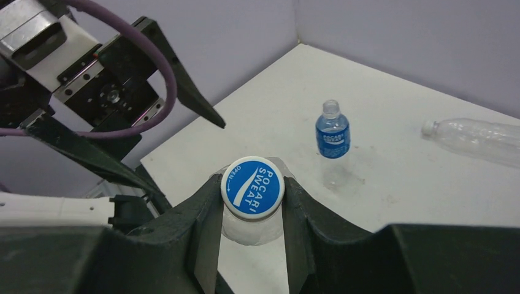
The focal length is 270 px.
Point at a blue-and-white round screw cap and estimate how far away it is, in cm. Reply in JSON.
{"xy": [251, 185], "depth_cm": 12.1}
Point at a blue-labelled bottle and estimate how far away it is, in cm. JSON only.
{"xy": [333, 127], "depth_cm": 47.4}
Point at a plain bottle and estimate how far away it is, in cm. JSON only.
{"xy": [479, 139], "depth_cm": 55.4}
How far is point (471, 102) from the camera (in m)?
0.653
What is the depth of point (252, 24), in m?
0.831
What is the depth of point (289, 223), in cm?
10.8
